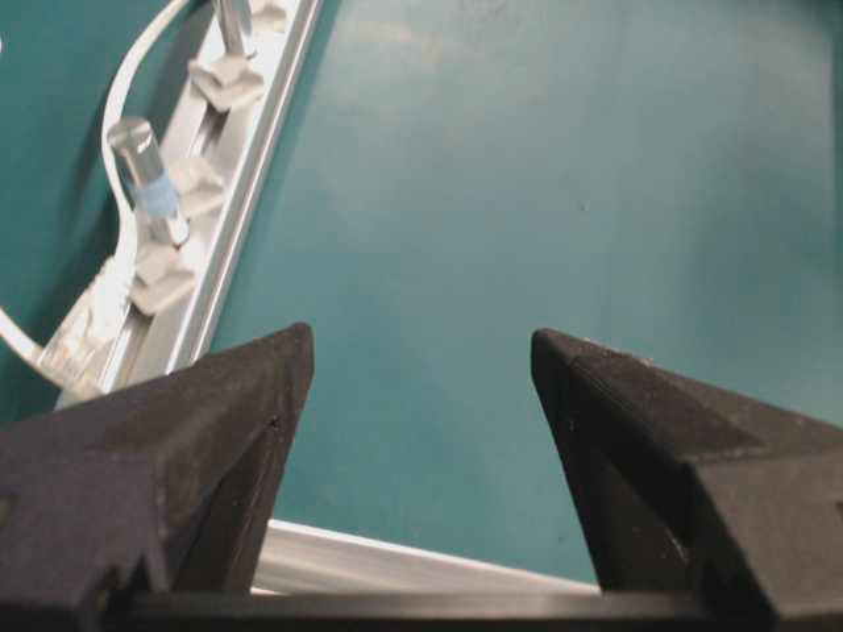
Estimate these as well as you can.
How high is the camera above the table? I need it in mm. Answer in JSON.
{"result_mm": 263}

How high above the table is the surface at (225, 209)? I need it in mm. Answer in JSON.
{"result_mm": 30}

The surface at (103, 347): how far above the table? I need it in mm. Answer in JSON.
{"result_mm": 38}

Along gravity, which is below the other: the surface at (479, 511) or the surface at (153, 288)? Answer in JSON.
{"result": "surface at (479, 511)"}

